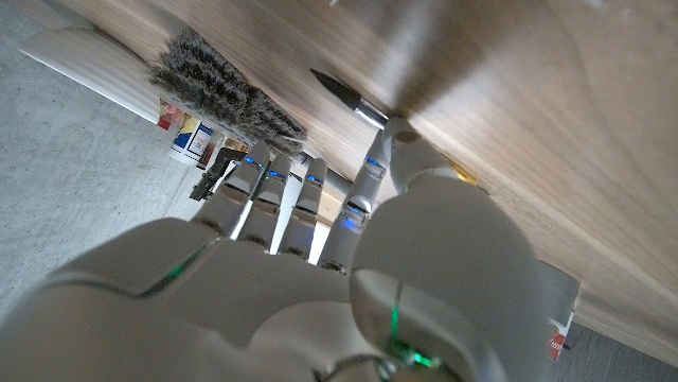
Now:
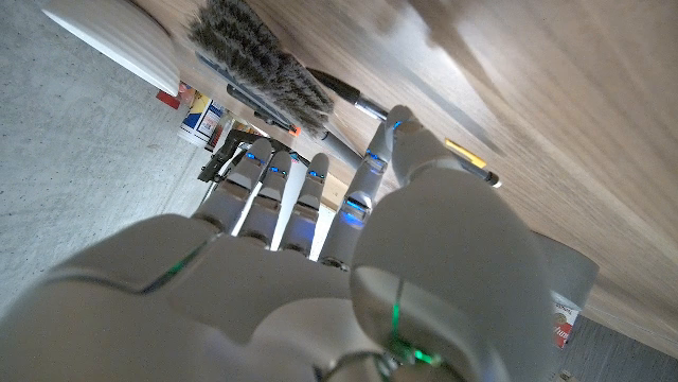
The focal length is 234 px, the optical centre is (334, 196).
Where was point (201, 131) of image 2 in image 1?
[192, 150]
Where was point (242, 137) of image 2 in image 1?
[232, 155]
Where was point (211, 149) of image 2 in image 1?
[203, 166]
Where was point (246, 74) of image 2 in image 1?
[212, 111]
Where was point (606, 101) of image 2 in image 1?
[542, 144]
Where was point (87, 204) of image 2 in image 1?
[76, 228]
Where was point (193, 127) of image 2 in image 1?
[183, 147]
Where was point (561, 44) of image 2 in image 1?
[489, 95]
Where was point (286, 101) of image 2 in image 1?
[256, 133]
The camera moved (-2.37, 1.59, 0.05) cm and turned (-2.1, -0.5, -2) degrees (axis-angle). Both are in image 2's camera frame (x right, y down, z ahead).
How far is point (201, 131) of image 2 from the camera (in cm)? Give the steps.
Match in image 1: (192, 150)
Lens distortion: small
Corrected for the turn = (192, 150) rotated by (2.1, 0.5, 2) degrees = (195, 136)
Disparity in x = 195 − 201 = -6 px, too small to triangulate
Depth by eye ≈ 91.5 cm
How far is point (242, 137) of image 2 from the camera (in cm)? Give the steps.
Match in image 1: (232, 155)
Lens distortion: small
Corrected for the turn = (232, 155) rotated by (2.1, 0.5, 2) degrees = (235, 143)
Disparity in x = 235 − 242 = -7 px, too small to triangulate
Depth by eye ≈ 85.4 cm
